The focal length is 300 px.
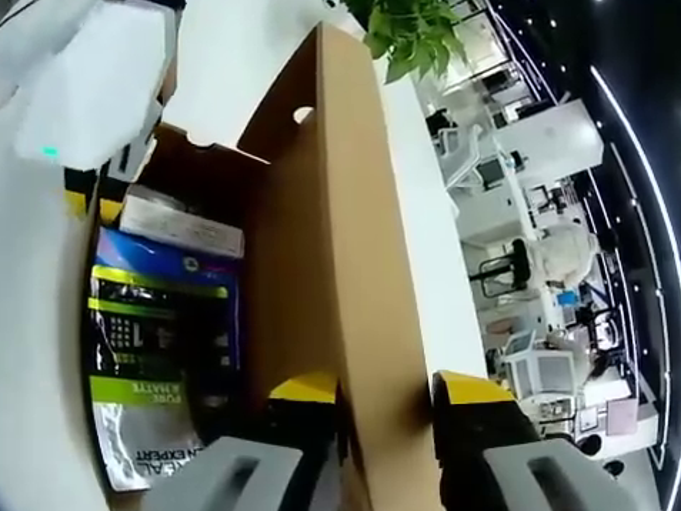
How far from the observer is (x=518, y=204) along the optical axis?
246.1 cm

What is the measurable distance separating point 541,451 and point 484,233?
2924mm

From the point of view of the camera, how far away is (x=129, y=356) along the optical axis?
16.9 cm

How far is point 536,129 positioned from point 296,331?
201.30 inches

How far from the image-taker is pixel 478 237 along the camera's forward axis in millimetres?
2702

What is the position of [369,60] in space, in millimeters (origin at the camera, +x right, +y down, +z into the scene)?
(14, -119, 156)

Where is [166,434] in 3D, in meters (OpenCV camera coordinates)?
(-0.133, 0.133, 0.167)

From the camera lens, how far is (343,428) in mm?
82

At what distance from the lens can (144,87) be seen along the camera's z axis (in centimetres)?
10.7

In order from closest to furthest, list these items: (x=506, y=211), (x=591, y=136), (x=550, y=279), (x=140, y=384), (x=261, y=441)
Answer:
1. (x=261, y=441)
2. (x=140, y=384)
3. (x=550, y=279)
4. (x=506, y=211)
5. (x=591, y=136)

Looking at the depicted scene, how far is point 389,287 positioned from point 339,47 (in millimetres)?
138

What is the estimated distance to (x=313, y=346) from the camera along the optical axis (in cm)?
17.7

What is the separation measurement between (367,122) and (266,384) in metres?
0.191

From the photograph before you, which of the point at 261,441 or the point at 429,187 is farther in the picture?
the point at 429,187

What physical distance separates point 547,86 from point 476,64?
1415mm

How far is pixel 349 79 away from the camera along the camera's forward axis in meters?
0.138

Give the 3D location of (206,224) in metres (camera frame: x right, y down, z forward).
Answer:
(-0.118, -0.025, 0.245)

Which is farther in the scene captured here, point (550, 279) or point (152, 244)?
point (550, 279)

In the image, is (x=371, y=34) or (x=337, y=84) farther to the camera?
(x=371, y=34)

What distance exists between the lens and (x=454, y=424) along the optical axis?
7.0 cm

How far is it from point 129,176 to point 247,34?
41.9 cm

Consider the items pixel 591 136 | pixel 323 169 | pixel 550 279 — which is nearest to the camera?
pixel 323 169

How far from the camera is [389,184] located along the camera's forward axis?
127mm
